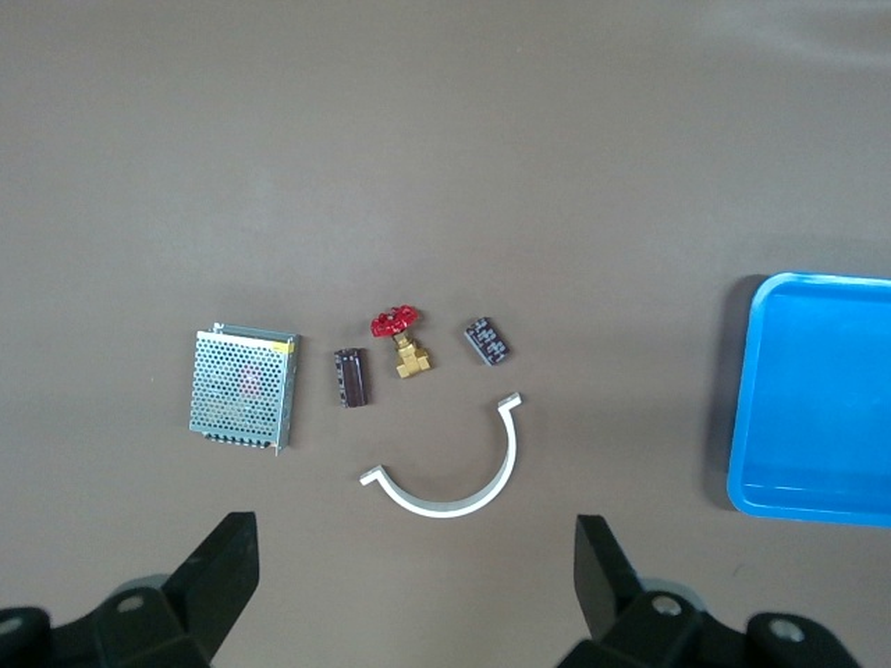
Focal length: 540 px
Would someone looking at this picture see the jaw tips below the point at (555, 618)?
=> No.
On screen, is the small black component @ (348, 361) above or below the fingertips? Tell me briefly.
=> In the photo, the small black component @ (348, 361) is above the fingertips.
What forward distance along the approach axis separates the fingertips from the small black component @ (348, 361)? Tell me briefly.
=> Something like 422 mm.
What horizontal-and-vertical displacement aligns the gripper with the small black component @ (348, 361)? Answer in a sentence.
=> Move 100 mm to the left and 2 mm up to align with the small black component @ (348, 361).
